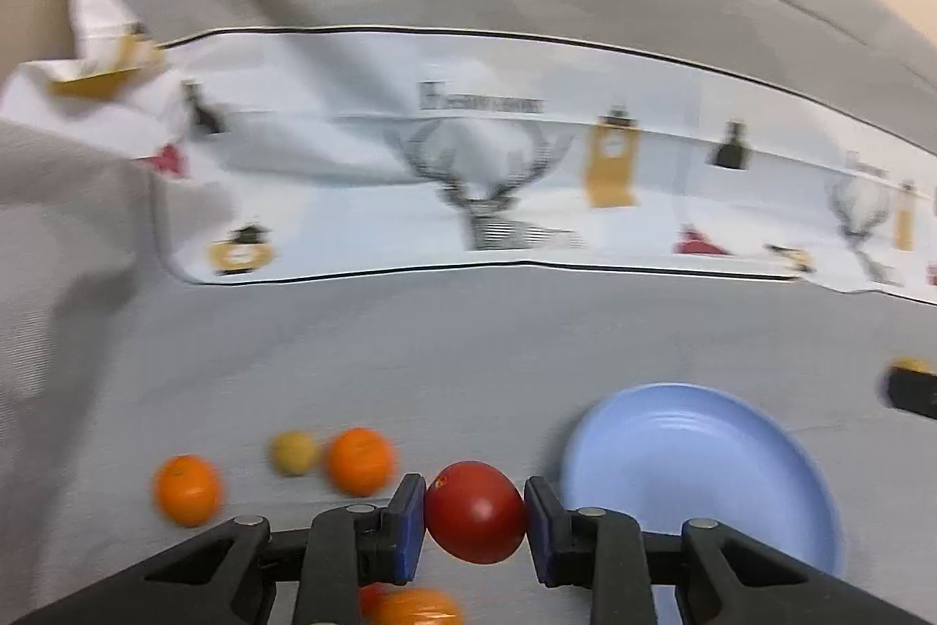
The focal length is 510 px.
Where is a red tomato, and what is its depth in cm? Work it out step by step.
Position in the image: (476, 517)
Opposite edges: (451, 554), (500, 472)
Span in the image = √((500 - 451)² + (554 - 472)²) = 96 px
True span ≈ 2.7 cm
Distance = focal length · true span / span in the image = 510 · 2.7 / 96 = 14.3 cm
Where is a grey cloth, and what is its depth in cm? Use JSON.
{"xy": [85, 367], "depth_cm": 23.6}
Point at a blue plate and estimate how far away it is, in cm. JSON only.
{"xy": [663, 454], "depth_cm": 32.4}
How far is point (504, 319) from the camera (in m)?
0.398
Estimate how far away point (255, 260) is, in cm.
41.2
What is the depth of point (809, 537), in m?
0.280
